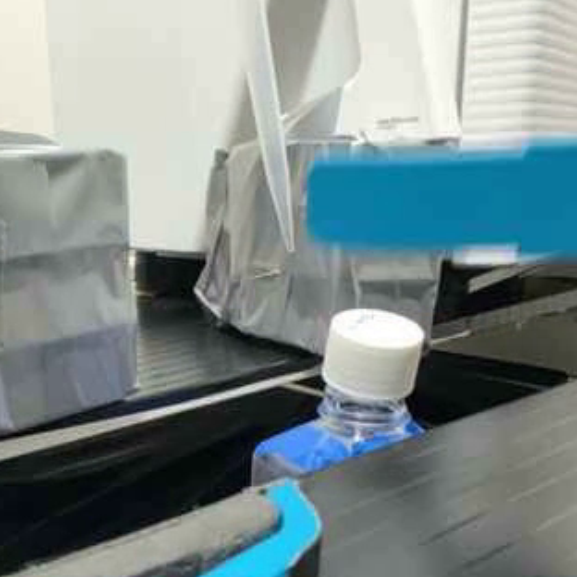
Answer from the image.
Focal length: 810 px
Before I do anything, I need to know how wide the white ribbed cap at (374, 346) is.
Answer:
0.038 m.
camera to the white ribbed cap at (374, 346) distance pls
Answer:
0.327 m.
